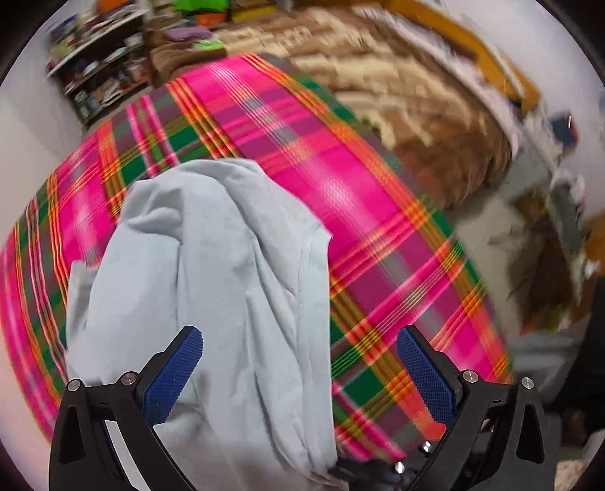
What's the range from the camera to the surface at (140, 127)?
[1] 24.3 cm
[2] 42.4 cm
1
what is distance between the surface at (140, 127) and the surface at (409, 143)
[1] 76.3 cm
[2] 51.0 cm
1
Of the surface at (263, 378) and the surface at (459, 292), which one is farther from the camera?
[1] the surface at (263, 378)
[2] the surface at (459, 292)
2
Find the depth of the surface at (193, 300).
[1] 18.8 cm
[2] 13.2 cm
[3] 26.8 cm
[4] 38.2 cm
1
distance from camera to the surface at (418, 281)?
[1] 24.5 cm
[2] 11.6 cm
1
